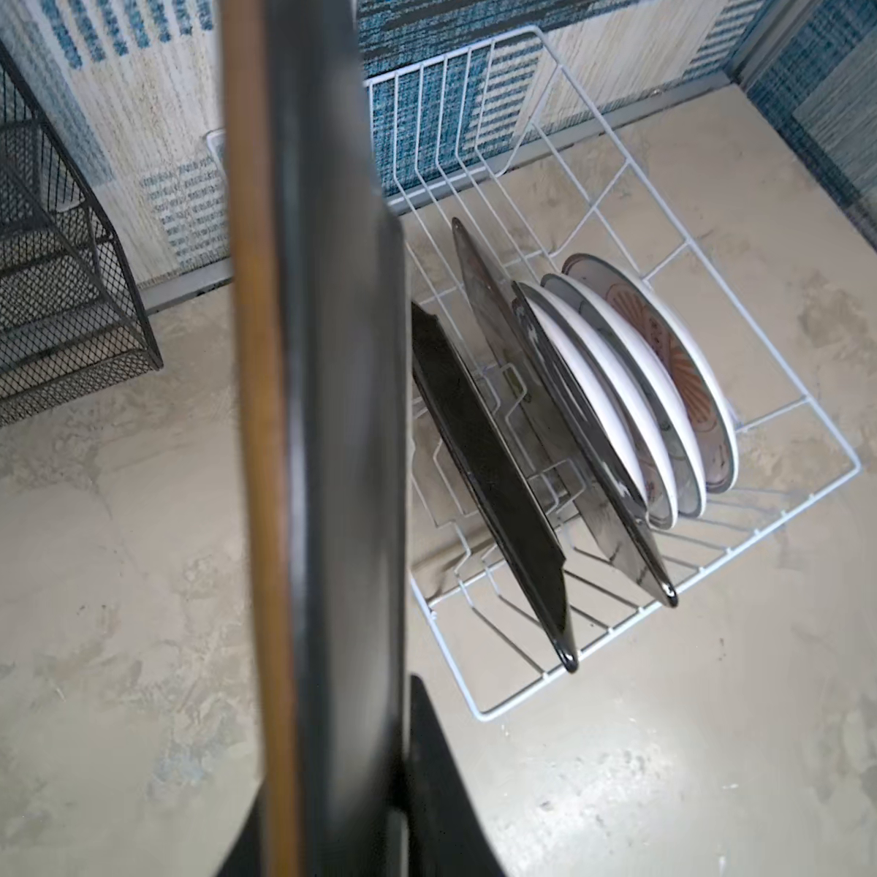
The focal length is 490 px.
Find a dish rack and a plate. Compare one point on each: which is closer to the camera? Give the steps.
Dish rack: pixel (492, 135), depth ≈ 54.1 cm
Plate: pixel (609, 281), depth ≈ 32.5 cm
Compare the depths: 32.5 < 54.1
Answer: plate
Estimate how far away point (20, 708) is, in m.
0.367
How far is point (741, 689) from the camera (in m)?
0.414
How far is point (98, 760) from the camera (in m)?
0.360
